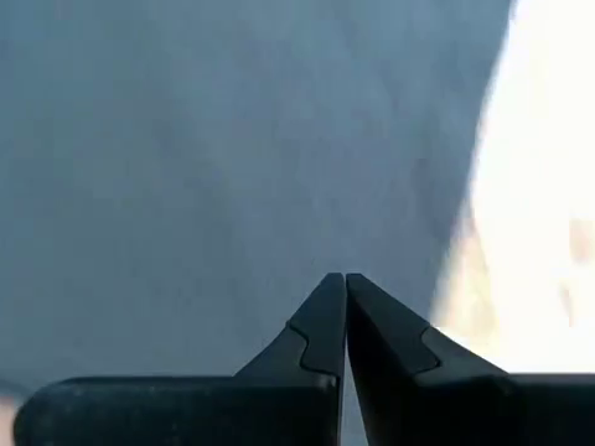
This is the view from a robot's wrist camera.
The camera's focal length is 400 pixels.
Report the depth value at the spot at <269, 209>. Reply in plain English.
17.0 cm or so.
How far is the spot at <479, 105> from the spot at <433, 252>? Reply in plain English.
Somewhere around 8.4 cm.
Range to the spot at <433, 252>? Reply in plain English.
Depth: 18.9 cm.
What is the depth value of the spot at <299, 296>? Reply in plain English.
The depth is 16.8 cm.
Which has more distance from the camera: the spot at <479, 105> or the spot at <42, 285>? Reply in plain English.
The spot at <479, 105> is more distant.
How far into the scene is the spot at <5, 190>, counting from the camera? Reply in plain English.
The depth is 14.5 cm.
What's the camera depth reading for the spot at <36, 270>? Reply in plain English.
The spot at <36, 270> sits about 14.4 cm away.
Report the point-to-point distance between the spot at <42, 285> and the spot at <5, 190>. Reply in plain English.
That's roughly 3.6 cm.
